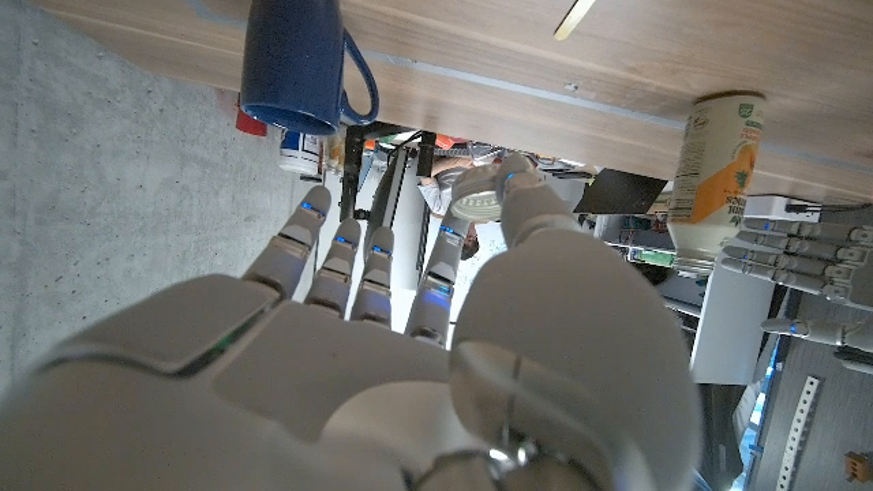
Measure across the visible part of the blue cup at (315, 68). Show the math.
Physical size ≈ 11.0 cm
Endpoints: (242, 68), (368, 68)
Size in pixels = 368 - 242 = 126 px
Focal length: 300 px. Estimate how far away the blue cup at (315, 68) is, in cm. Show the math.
Distance from the camera = focal length · physical size / size in pixels = 300 · 11.0 / 126 = 26.2 cm
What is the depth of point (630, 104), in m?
0.379
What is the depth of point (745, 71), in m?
0.281
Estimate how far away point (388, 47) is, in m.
0.336
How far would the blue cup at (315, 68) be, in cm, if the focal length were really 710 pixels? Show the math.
Distance from the camera = focal length · physical size / size in pixels = 710 · 11.0 / 126 = 62.0 cm
